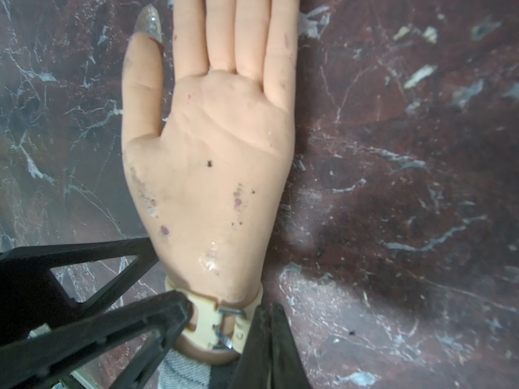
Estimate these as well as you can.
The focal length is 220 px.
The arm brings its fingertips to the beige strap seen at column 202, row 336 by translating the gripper 31 mm left, 13 mm down and 1 mm back.
